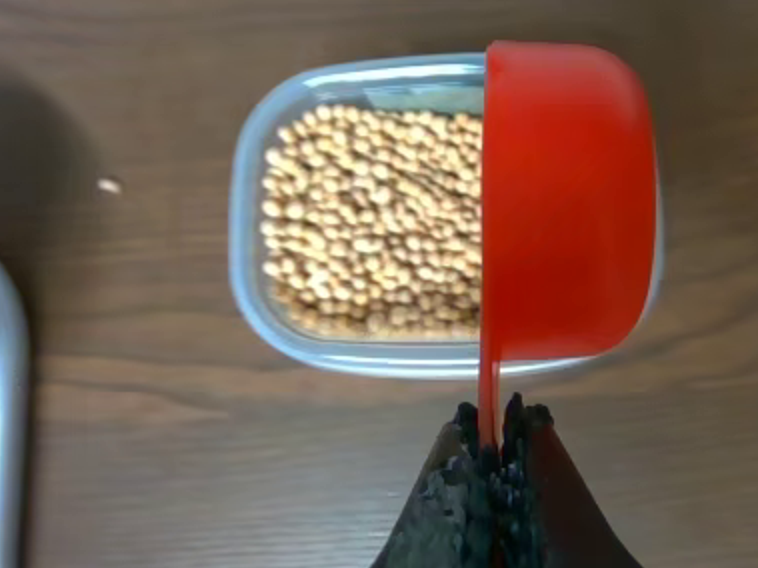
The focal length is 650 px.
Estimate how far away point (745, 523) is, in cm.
27.9
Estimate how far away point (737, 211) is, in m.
0.303
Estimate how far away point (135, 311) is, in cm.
32.0
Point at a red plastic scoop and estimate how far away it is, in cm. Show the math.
Location: (571, 163)
Edges: (483, 243), (653, 246)
Size in pixels = sqrt((653 - 483)^2 + (246 - 243)^2) = 170 px
True size: about 2.6 cm
Distance from the camera = focal length * true size / size in pixels = 650 * 2.6 / 170 = 9.9 cm
